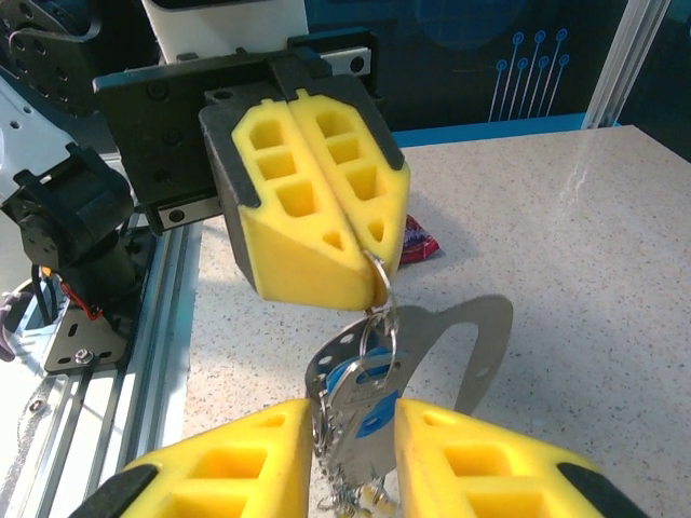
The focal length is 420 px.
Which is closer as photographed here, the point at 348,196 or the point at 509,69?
the point at 348,196

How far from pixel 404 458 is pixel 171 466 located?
41mm

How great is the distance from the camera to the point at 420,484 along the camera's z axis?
0.206 feet

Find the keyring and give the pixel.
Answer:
(370, 395)

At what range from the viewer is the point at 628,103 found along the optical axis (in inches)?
28.34

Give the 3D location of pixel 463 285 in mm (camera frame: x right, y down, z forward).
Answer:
(123, 23, 446)

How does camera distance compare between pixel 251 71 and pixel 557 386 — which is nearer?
pixel 251 71

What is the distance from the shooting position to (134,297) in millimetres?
423

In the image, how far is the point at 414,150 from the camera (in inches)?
25.84

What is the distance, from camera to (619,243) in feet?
1.611

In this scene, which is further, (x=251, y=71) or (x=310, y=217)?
(x=251, y=71)

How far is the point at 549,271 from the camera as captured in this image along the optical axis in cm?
45.9

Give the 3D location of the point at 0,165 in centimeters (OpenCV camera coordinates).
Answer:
(-25.2, -7.1, 30.4)

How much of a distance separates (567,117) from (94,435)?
83.8 centimetres

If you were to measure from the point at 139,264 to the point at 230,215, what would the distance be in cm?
38.4

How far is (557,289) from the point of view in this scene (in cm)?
43.8

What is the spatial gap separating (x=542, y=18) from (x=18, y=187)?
711 millimetres

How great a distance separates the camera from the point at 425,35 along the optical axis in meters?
0.625
